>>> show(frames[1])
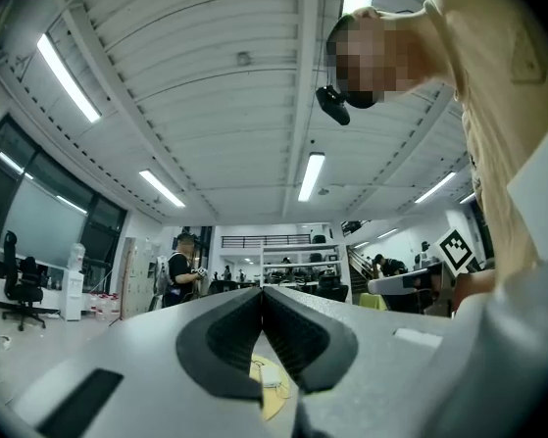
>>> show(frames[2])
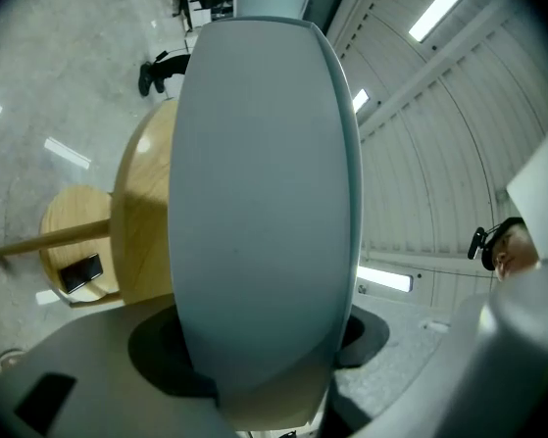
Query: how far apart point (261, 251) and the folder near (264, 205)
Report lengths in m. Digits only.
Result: 0.02
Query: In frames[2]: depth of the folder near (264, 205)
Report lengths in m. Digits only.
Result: 0.06
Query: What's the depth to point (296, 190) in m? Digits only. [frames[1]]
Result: 3.20
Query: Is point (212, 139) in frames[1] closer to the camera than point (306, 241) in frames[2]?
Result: Nope
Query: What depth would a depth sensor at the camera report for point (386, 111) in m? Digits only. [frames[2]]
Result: 1.50
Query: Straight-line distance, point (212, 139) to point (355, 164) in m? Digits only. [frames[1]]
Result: 2.46
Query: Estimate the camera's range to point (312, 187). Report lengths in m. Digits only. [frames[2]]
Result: 0.07
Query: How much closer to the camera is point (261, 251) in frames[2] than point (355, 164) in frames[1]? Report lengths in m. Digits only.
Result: 2.41
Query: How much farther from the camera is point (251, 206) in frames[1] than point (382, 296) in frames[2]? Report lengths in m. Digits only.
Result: 1.73
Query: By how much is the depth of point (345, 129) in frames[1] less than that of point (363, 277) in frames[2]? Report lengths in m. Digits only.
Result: 0.38
